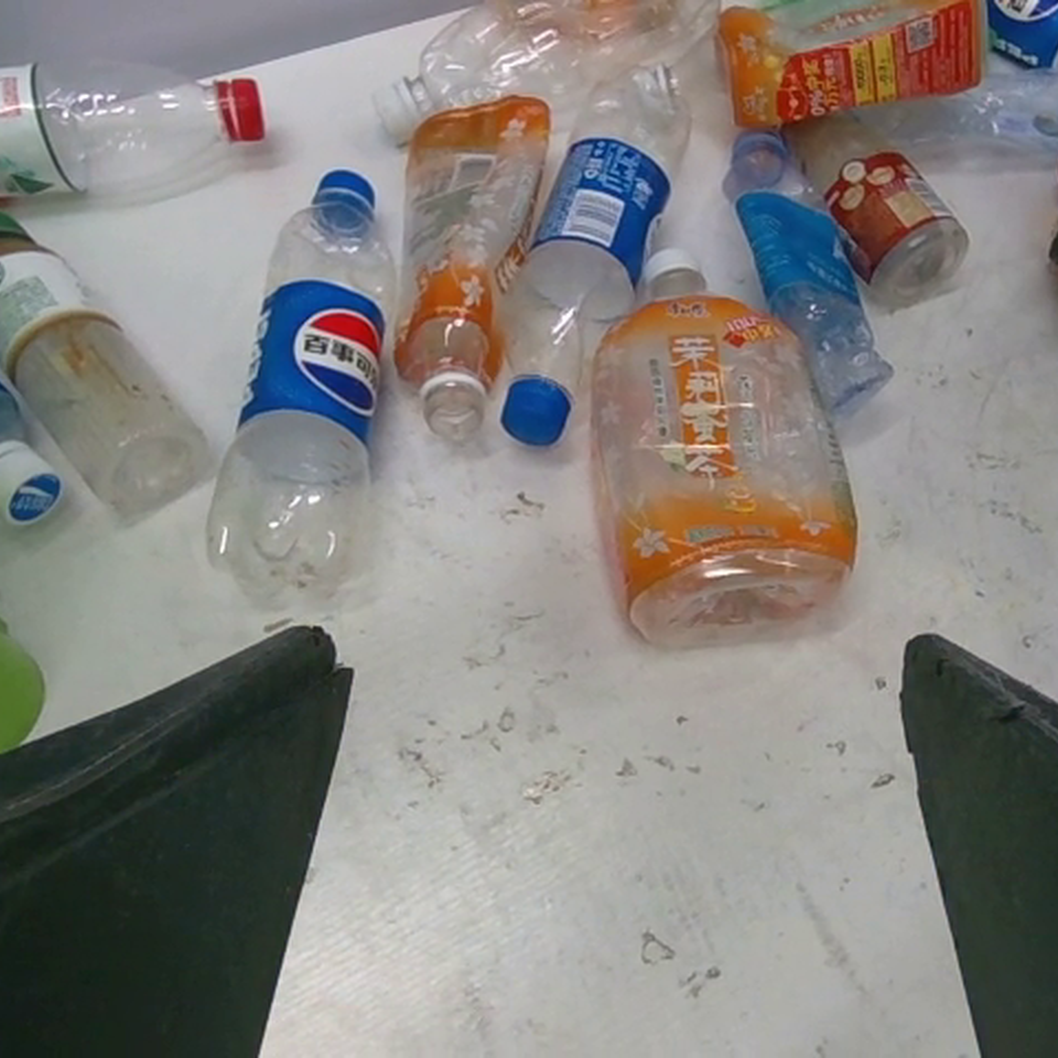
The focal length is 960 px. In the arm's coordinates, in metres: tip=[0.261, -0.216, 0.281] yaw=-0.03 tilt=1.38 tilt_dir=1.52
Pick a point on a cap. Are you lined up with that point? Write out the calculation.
Cap: pixel (14, 483)
Where the gripper would land if lowered vertically: (566, 896)
Error right in the picture ≈ -0.241 m
Error up in the picture ≈ 0.150 m
Picture right, in the arm's axes = (cos(yaw), sin(yaw)) = (cos(-0.03), sin(-0.03)) = (1.000, -0.030)
Picture up, in the arm's axes = (-sin(yaw), cos(yaw)) = (0.030, 1.000)
Move = error right · picture right + error up · picture up = -0.241 · (1.000, -0.030) + 0.150 · (0.030, 1.000) = (-0.236, 0.157) m
Target = tip + move = (0.261, -0.216) + (-0.236, 0.157) = (0.025, -0.059) m
Length of the move = √((-0.236)² + 0.157²) = 0.283 m
Lined up (within 0.02 m)? 0.283 ≥ 0.02, so no
